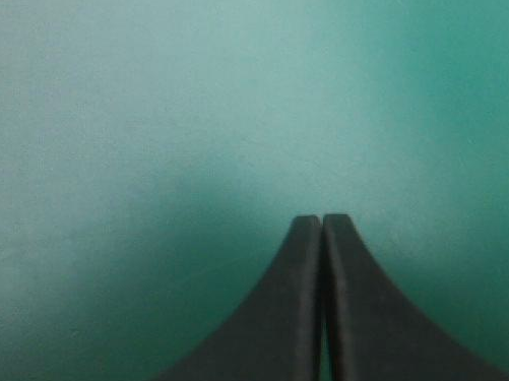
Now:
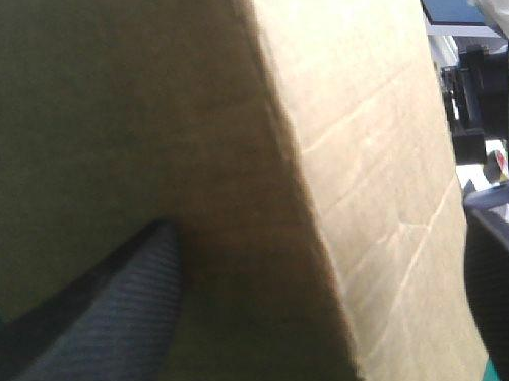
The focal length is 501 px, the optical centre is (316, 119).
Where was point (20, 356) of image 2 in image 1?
on the gripper
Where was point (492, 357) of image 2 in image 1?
on the gripper
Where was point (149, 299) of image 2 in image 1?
on the gripper
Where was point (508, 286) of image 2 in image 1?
on the gripper
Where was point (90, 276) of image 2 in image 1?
on the gripper
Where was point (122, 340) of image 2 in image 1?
on the gripper
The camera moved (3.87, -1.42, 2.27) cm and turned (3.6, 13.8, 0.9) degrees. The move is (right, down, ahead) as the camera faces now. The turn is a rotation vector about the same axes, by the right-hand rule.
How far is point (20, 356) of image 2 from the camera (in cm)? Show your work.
Match in image 1: it moves with the camera, so can't triangulate
Depth by eye: about 6.7 cm
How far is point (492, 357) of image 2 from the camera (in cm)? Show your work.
Match in image 1: it moves with the camera, so can't triangulate
Depth by eye: about 10.6 cm
